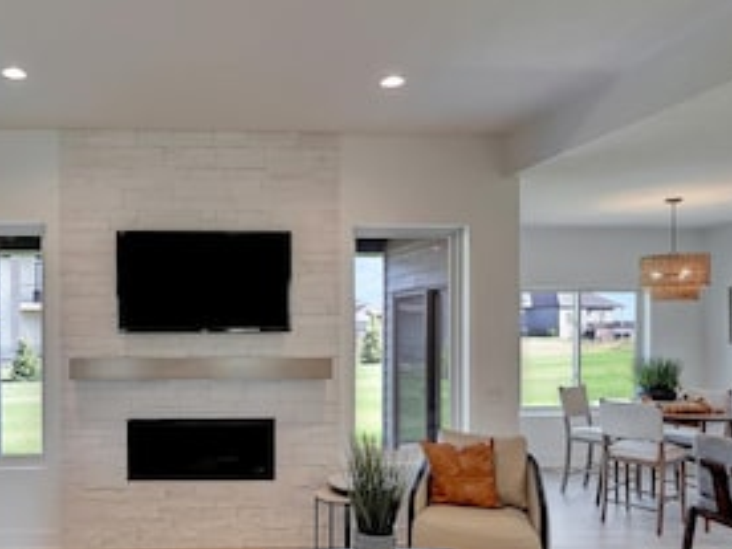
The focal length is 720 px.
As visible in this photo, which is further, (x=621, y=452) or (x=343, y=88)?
(x=621, y=452)

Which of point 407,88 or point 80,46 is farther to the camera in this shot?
point 407,88

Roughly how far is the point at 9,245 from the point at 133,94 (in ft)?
5.43

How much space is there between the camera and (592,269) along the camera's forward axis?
8953 mm

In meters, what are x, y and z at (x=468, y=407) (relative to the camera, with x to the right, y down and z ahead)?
(0.69, 0.97, 5.39)

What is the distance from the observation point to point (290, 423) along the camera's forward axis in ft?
16.6

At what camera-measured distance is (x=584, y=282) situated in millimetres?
8927

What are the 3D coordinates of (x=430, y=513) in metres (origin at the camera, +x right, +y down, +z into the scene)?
(0.34, 1.35, 4.10)

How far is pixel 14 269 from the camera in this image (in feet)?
16.0

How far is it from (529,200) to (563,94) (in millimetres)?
2208

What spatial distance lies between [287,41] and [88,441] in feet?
9.69

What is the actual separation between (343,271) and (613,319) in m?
4.90

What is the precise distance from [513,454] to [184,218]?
2.62 meters

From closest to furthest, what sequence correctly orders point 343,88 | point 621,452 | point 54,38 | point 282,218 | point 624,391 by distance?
point 54,38, point 343,88, point 282,218, point 621,452, point 624,391

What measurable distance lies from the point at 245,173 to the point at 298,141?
44 centimetres

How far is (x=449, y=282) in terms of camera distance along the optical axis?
5693mm

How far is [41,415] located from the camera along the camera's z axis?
15.4ft

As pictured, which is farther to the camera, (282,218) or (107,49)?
(282,218)

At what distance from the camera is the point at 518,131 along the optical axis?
17.9 feet

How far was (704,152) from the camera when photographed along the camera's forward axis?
5204 millimetres

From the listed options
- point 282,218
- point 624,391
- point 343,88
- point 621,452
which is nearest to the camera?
point 343,88

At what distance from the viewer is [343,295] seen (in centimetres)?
522

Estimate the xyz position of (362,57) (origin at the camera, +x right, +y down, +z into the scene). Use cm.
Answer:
(-6, -108, 384)
